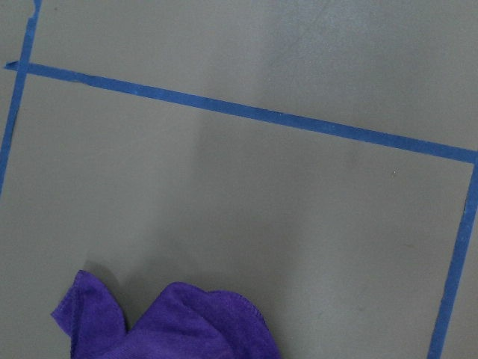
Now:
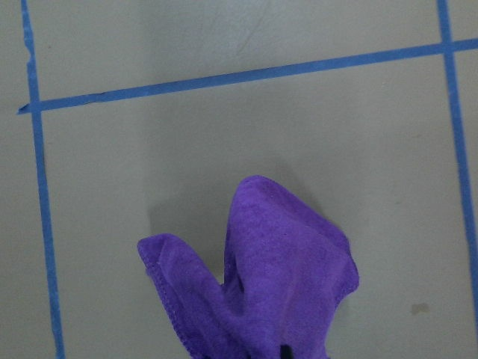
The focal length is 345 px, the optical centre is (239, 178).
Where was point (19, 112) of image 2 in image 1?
[6, 67]
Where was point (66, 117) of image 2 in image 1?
[48, 88]
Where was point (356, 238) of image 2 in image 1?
[299, 328]
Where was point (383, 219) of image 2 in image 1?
[336, 320]
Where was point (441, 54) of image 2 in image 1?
[472, 165]
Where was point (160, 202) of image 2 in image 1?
[111, 210]
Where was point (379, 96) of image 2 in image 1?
[382, 185]
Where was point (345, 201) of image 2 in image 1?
[302, 285]
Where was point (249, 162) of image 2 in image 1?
[216, 204]
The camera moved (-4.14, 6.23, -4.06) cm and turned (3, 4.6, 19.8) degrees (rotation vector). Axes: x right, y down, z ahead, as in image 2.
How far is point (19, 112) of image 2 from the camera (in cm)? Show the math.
Match in image 1: (6, 67)
Lens distortion: small
With the camera's turn undone = (6, 67) rotated by (-3, -4.6, -19.8) degrees = (-57, 174)
Parallax in x = -57 - 19 = -76 px
Pixels from centre = -57 - 239 = -296 px
Depth = (focal length * move right - pixels from centre * move ahead) / parallax = (345 * (-4.14) - (-296) * (-4.06)) / (-76) = (-1428.3 - 1201.76) / (-76) = -2630.06 / (-76) = 34.6 cm
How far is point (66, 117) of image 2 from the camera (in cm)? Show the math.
Match in image 1: (48, 88)
Lens distortion: small
With the camera's turn undone = (48, 88) rotated by (-3, -4.6, -19.8) degrees = (-5, 180)
Parallax in x = -5 - 66 = -71 px
Pixels from centre = -5 - 239 = -244 px
Depth = (focal length * move right - pixels from centre * move ahead) / parallax = (345 * (-4.14) - (-244) * (-4.06)) / (-71) = (-1428.3 - 990.64) / (-71) = -2418.94 / (-71) = 34.1 cm
